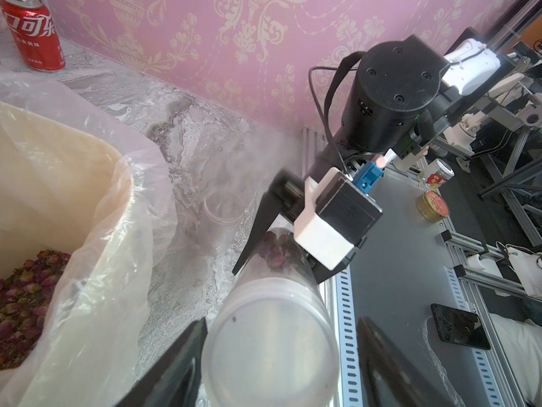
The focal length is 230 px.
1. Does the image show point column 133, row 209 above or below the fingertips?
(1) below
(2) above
(2)
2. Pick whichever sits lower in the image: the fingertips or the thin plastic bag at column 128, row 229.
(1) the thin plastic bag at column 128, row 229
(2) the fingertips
(2)
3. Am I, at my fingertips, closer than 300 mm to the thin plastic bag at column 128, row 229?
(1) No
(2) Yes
(2)
